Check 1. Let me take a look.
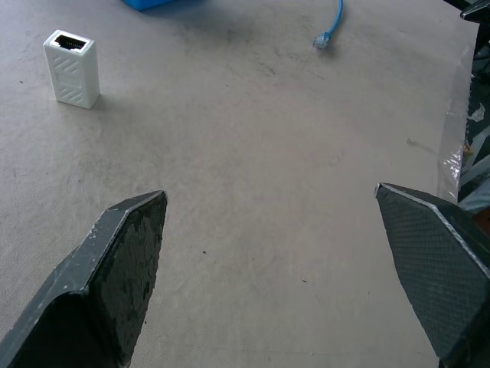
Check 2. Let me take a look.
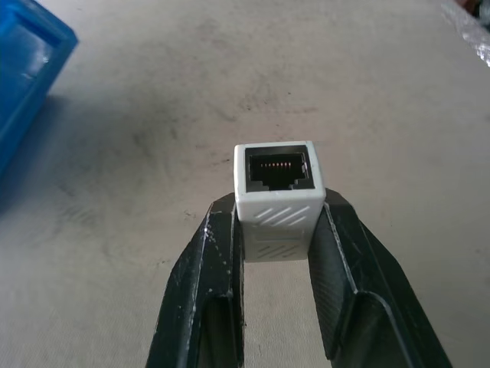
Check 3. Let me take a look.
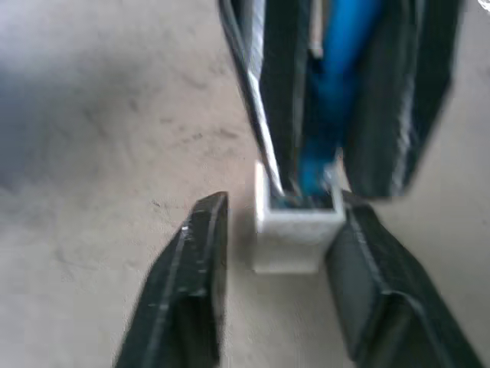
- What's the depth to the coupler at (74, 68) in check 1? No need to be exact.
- 0.17 metres
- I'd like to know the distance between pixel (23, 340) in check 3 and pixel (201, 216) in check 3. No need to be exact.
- 0.07 metres
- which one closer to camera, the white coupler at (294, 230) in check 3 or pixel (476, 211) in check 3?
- The white coupler at (294, 230) in check 3
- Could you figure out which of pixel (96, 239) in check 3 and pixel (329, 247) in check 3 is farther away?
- Pixel (96, 239) in check 3
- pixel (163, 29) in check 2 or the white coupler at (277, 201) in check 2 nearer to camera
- The white coupler at (277, 201) in check 2
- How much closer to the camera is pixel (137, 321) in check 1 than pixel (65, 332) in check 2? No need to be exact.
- 0.03 metres
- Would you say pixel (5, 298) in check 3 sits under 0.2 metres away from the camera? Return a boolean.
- True
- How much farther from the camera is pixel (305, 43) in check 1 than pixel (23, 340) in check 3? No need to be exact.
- 0.22 metres
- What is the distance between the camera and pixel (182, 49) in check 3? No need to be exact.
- 0.16 metres
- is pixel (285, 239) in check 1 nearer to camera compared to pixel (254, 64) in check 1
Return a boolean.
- True
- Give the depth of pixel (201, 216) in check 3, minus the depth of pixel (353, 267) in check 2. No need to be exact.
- 0.02 metres
